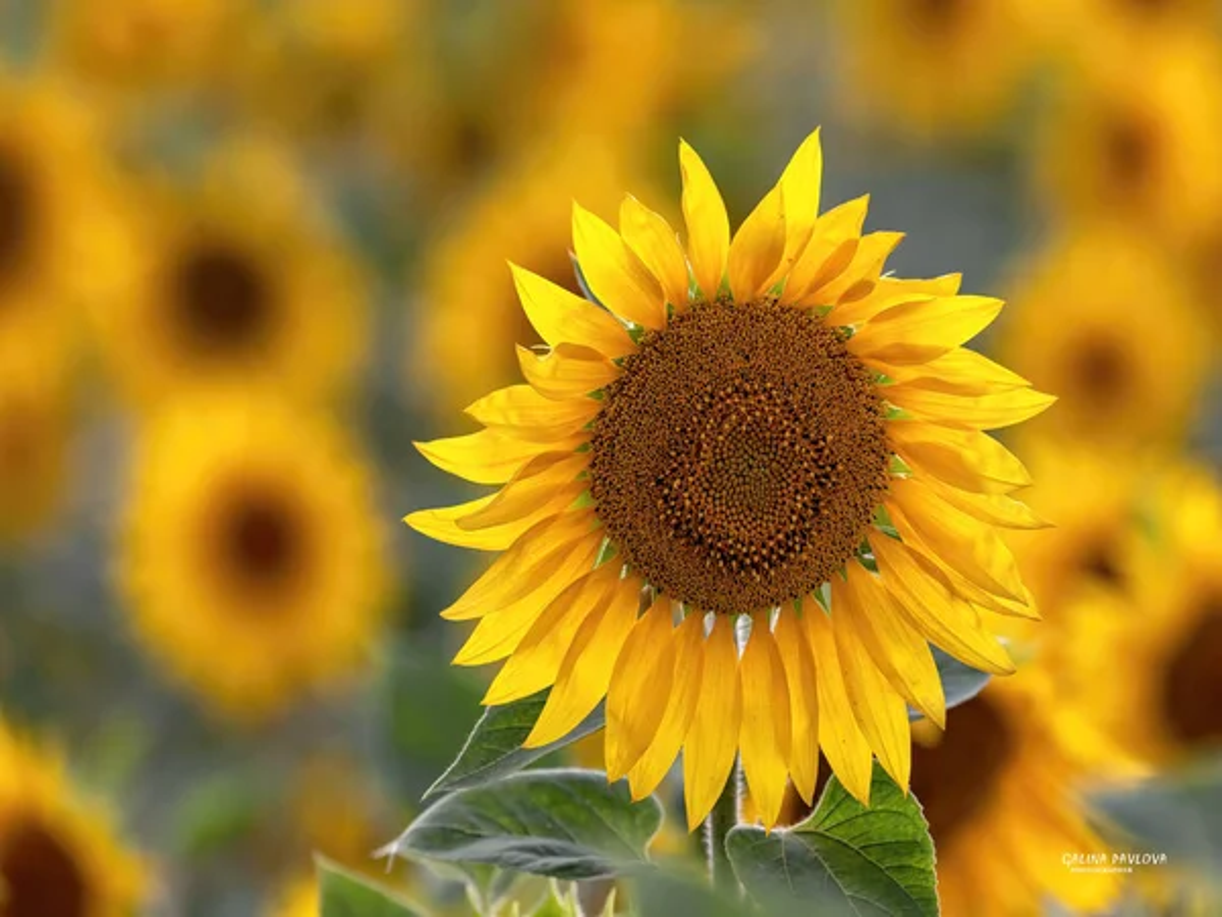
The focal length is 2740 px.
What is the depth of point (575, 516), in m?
0.865
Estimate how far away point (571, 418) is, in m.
0.854
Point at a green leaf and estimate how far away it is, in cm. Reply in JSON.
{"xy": [538, 826], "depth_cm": 87.1}
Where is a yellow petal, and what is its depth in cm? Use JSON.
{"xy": [713, 724], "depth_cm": 84.6}
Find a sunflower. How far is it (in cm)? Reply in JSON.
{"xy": [744, 496], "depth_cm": 88.6}
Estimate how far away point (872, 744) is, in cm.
83.1
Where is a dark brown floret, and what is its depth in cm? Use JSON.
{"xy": [738, 457], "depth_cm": 87.4}
